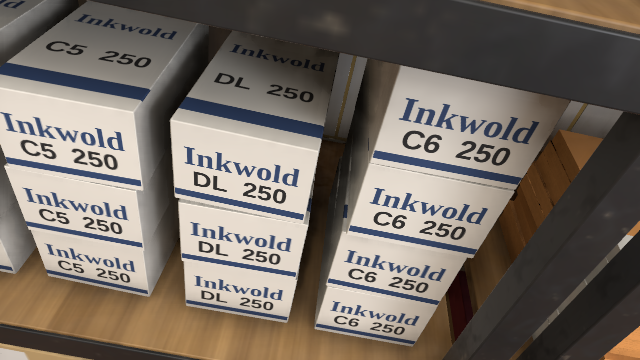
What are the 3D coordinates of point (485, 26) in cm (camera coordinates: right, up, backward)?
(8.4, 7.8, -22.7)

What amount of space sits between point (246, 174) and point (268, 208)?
0.140 ft

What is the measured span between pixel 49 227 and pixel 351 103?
1.652ft

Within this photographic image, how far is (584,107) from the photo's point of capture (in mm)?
753

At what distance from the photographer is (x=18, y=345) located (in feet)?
1.68

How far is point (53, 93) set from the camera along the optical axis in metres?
0.36

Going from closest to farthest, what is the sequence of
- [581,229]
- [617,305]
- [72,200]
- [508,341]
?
[581,229] < [617,305] < [508,341] < [72,200]

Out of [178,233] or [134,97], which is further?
[178,233]

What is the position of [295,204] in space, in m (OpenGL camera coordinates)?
(-0.022, -0.022, -0.408)

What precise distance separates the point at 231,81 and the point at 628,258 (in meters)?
0.37

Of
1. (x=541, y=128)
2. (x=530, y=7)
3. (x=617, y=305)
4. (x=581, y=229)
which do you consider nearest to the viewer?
(x=530, y=7)

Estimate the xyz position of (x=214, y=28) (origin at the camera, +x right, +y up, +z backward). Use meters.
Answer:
(-0.171, 0.246, -0.725)

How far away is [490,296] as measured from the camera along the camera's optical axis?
16.39 inches

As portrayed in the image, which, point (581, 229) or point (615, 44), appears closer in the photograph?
point (615, 44)

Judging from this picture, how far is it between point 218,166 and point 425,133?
17.7 cm

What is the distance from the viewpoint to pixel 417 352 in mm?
546

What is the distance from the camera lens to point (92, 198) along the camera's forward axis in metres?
0.43

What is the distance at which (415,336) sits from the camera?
1.750 ft

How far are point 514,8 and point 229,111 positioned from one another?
0.792 feet

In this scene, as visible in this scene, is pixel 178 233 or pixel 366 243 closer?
pixel 366 243

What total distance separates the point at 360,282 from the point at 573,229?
224 millimetres

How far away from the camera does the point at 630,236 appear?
0.48m

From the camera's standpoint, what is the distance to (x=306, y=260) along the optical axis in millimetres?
622
